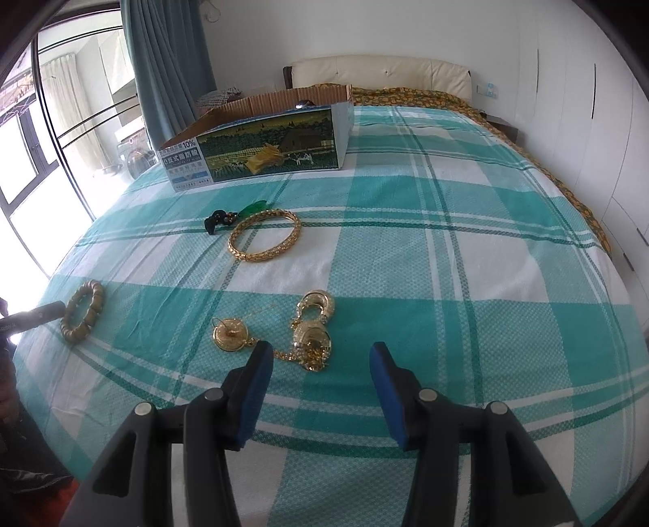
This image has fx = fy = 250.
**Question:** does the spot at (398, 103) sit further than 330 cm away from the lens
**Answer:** no

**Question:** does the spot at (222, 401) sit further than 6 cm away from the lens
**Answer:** yes

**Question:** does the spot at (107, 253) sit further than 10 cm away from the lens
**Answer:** yes

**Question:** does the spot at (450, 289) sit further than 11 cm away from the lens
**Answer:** yes

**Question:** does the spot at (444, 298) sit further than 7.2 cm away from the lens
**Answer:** yes

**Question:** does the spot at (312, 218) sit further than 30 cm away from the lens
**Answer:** no

